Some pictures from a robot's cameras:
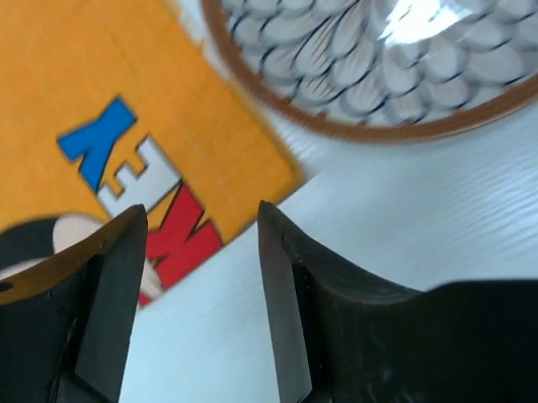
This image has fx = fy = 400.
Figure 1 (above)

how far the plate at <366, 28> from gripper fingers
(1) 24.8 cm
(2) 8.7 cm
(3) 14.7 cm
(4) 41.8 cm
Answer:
(3) 14.7 cm
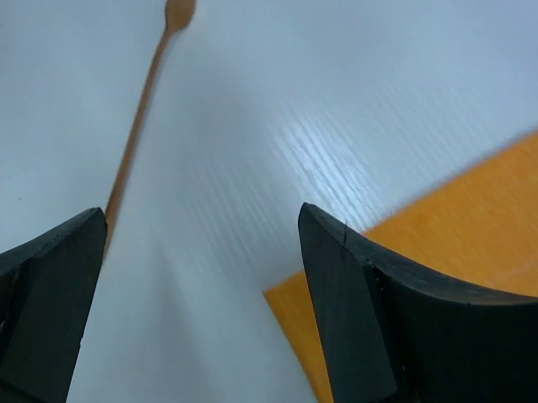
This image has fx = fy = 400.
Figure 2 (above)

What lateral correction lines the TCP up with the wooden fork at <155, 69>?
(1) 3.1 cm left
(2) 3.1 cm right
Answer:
(1) 3.1 cm left
